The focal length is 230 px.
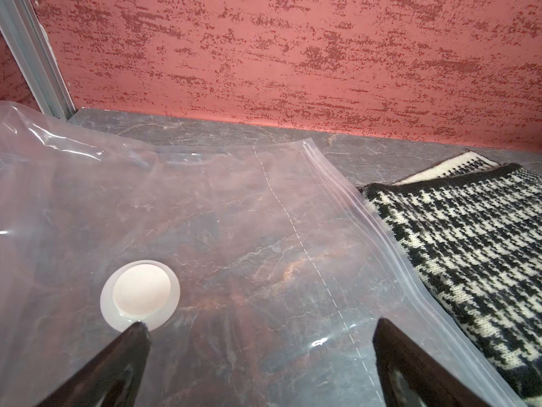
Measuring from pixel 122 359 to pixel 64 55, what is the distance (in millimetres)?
457

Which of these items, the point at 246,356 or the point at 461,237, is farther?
the point at 461,237

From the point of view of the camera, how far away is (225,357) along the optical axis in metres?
0.166

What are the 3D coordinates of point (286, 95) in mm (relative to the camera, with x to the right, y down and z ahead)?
(27, -183, 411)

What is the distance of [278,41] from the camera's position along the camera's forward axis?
354mm

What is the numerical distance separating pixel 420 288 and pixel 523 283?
0.101 metres

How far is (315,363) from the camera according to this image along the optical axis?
17.4 centimetres

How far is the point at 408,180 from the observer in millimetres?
355

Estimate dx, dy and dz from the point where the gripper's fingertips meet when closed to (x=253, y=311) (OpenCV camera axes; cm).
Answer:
(-1.1, 3.5, 9.6)

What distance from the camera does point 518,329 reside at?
0.199 m

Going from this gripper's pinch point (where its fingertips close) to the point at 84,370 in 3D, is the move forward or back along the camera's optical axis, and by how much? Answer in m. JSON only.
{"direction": "back", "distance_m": 0.029}

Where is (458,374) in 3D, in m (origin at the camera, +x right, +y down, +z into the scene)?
(0.147, 0.126, 0.187)

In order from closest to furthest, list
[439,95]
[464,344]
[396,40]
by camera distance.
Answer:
[464,344]
[396,40]
[439,95]

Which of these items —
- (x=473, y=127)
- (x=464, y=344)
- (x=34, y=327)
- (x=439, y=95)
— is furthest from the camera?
(x=473, y=127)

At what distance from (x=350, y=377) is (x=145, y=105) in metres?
0.461

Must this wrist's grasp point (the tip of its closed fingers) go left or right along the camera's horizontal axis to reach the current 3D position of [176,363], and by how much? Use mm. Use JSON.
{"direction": "left", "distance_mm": 62}

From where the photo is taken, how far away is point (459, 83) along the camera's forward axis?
1.394ft

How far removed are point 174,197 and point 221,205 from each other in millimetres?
54

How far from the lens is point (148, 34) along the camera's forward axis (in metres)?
0.329

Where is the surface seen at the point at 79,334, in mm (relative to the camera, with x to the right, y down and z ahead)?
(-139, 88, 158)

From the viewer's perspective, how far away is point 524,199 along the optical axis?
1.114ft

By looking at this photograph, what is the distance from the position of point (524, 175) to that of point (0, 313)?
650mm

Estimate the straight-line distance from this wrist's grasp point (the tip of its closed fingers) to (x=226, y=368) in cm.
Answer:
9.4

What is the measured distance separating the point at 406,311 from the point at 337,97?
345 millimetres

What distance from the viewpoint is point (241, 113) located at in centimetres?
42.6

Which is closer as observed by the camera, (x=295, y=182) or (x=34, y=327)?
(x=34, y=327)

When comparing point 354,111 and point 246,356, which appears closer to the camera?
point 246,356
